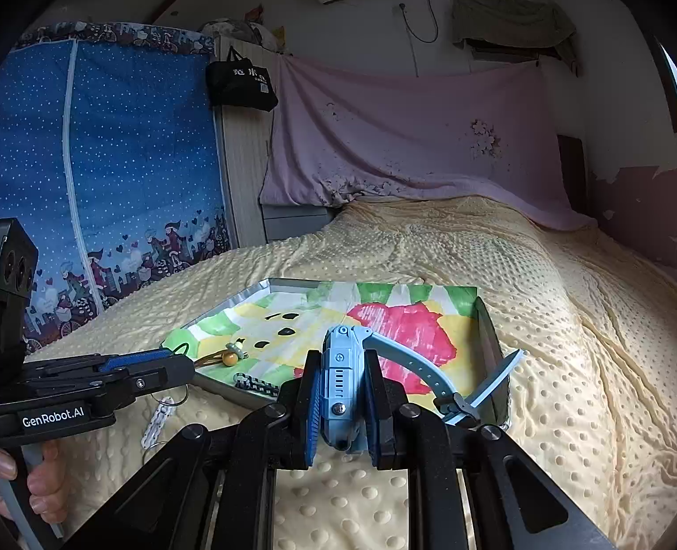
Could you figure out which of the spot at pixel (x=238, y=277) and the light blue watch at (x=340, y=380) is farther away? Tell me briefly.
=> the spot at pixel (x=238, y=277)
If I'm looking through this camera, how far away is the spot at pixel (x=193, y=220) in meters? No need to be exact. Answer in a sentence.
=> The spot at pixel (x=193, y=220) sits about 1.04 meters away.
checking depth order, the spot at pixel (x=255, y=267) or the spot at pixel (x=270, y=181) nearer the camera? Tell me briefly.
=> The spot at pixel (x=255, y=267), by the look of it.
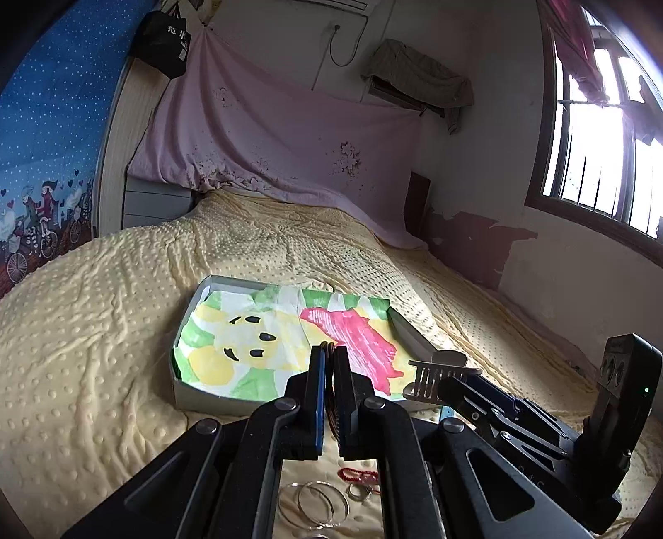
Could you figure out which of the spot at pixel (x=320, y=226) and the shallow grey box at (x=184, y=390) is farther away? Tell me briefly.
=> the spot at pixel (x=320, y=226)
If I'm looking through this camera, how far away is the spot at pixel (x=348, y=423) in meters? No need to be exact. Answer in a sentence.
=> The spot at pixel (x=348, y=423) sits about 0.07 meters away.
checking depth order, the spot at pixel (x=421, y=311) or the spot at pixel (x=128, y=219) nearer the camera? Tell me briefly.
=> The spot at pixel (x=421, y=311), by the look of it.
